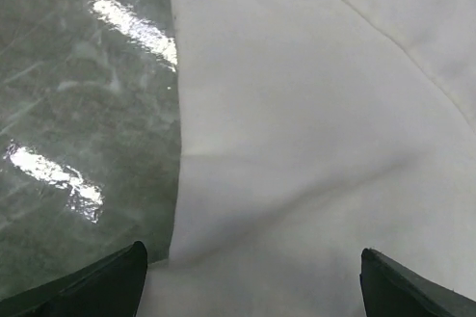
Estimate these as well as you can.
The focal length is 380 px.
Relative to the gripper, the white cloth at (343,132) is on the right.
The axial distance from the jaws to the white cloth at (343,132) is 6.1 cm.
